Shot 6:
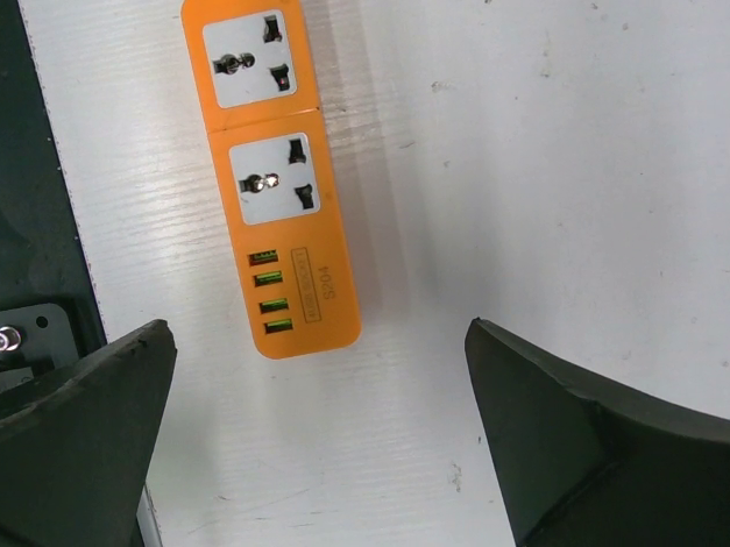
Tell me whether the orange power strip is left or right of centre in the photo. left
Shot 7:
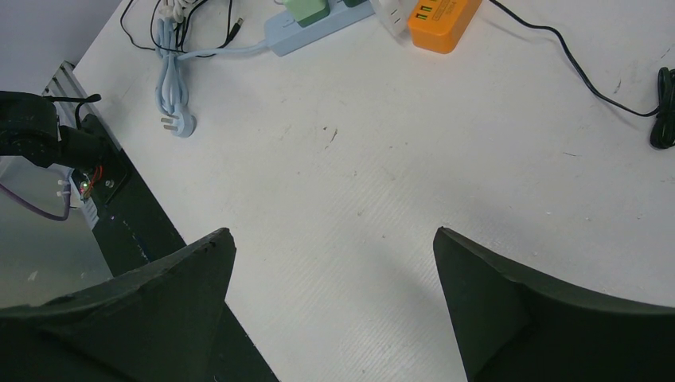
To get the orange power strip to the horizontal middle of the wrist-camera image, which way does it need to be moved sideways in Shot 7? left
